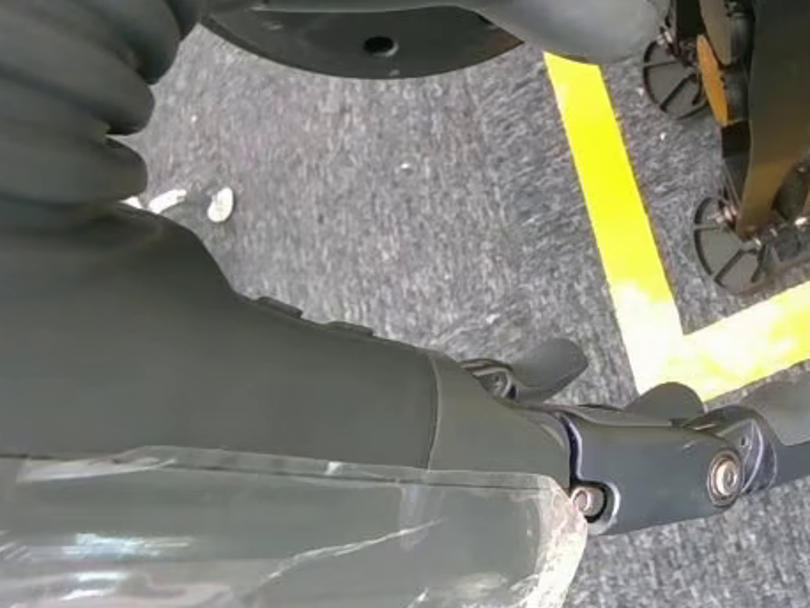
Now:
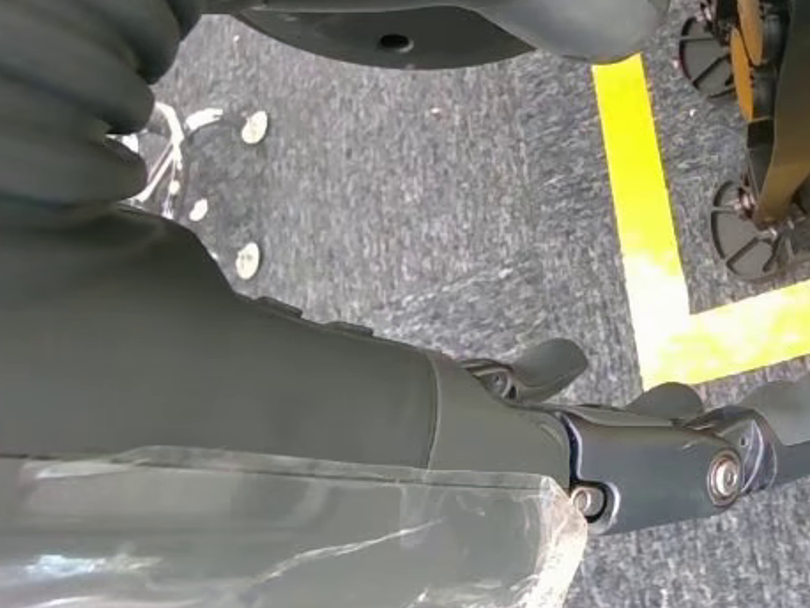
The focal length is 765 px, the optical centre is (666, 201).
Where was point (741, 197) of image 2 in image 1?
[722, 209]
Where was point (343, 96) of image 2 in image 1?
[310, 163]
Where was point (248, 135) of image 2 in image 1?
[214, 213]
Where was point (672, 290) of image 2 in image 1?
[663, 314]
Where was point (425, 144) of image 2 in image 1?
[398, 200]
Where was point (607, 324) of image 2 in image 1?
[601, 356]
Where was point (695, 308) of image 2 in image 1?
[688, 328]
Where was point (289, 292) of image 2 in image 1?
hidden
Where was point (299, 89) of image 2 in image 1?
[263, 161]
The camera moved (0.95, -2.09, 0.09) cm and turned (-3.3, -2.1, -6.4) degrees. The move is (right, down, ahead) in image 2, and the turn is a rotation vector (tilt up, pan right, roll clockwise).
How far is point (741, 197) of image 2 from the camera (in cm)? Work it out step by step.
Same point in image 1: (722, 209)
Lens distortion: small
Corrected for the turn = (722, 209) rotated by (3.3, 2.1, 6.4) degrees = (752, 173)
Shift in y = 173 - 197 = -24 px
Pixels from centre = 173 - 201 = -28 px
Depth = (focal length * move down - pixels from centre * move ahead) / shift = (765 * (-2.09) - (-28) * 0.09) / (-24) = (-1598.85 - (-2.52)) / (-24) = -1596.33 / (-24) = 66.5 cm
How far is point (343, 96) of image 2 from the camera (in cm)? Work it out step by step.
Same point in image 1: (310, 163)
Lens distortion: small
Corrected for the turn = (310, 163) rotated by (3.3, 2.1, 6.4) degrees = (350, 82)
Shift in y = 82 - 96 = -14 px
Pixels from centre = 82 - 201 = -119 px
Depth = (focal length * move down - pixels from centre * move ahead) / shift = (765 * (-2.09) - (-119) * 0.09) / (-14) = (-1598.85 - (-10.71)) / (-14) = -1588.14 / (-14) = 113.4 cm
